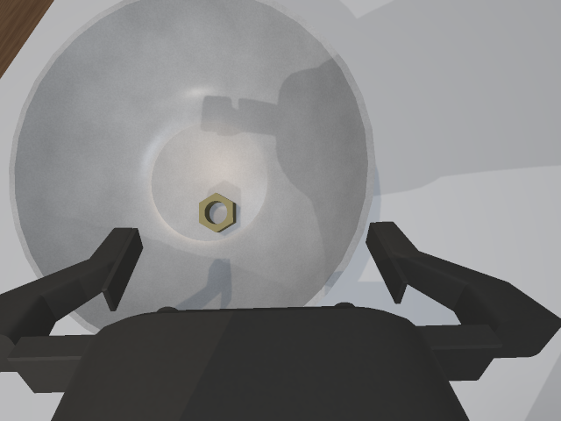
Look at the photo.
Question: How far off is pixel (538, 89) from whoever took this picture, in centimetres? Round it.
Answer: Approximately 18 cm

Question: How far off is the bowl @ (187, 138) from whoever took this picture, in centimetres? Round it.
Answer: Approximately 18 cm

Question: How far off is the nut @ (206, 210) from whoever took this picture, in centimetres? Round it.
Answer: Approximately 17 cm

Question: How far off is pixel (264, 60) from whoever took this picture, in centimetres? Round it.
Answer: Approximately 16 cm

